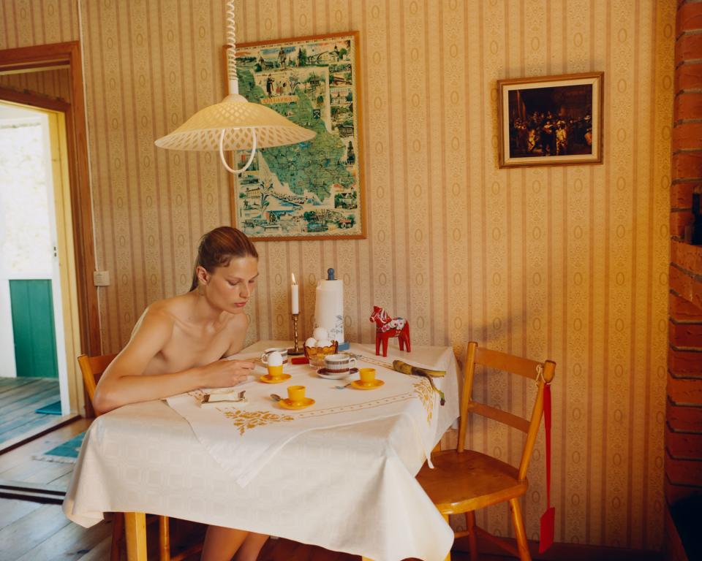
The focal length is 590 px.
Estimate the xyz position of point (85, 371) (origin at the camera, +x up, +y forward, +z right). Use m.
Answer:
(-0.32, 2.05, -0.93)

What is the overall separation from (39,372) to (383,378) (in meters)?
4.56

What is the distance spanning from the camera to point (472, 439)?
8.21 ft

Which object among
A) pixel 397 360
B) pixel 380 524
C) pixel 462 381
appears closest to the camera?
pixel 380 524

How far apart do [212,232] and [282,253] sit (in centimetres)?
65

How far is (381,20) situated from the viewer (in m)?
2.46

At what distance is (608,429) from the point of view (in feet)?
7.72

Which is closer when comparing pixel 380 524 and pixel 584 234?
pixel 380 524

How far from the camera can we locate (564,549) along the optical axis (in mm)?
2398

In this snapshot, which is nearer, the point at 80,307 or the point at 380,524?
the point at 380,524

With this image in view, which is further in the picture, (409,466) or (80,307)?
(80,307)

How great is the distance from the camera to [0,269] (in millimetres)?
5371

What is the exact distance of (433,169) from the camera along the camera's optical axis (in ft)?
8.05

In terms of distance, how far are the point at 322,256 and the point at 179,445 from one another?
129 centimetres

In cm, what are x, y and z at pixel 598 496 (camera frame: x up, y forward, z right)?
(-88, 239, 101)

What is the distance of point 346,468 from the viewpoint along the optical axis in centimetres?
136

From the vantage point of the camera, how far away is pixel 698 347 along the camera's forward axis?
2082 mm

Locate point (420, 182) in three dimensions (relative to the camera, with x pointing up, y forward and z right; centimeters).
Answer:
(41, 247, 30)

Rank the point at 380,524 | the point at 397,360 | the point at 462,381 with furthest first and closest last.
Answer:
the point at 462,381 → the point at 397,360 → the point at 380,524

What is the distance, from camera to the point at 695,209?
1.89 metres

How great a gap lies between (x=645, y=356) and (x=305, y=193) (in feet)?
5.08

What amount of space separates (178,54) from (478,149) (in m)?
1.45

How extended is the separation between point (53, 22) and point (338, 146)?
158 centimetres
